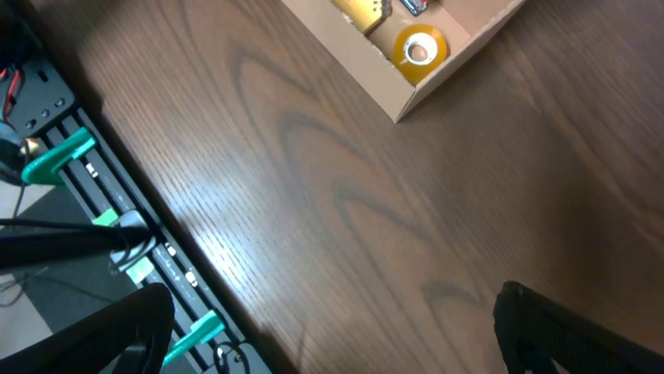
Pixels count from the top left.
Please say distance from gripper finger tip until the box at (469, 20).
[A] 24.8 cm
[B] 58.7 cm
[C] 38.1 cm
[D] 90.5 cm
C
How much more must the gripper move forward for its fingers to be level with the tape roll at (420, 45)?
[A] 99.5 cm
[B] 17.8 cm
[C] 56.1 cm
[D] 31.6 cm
D
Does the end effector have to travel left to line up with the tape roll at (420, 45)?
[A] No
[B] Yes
A
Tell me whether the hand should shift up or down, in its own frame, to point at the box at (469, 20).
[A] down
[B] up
B
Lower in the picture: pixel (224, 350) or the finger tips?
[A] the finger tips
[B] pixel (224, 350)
B
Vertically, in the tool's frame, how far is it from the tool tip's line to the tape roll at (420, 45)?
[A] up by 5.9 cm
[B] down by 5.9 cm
A
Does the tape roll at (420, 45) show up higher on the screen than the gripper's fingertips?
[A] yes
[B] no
A
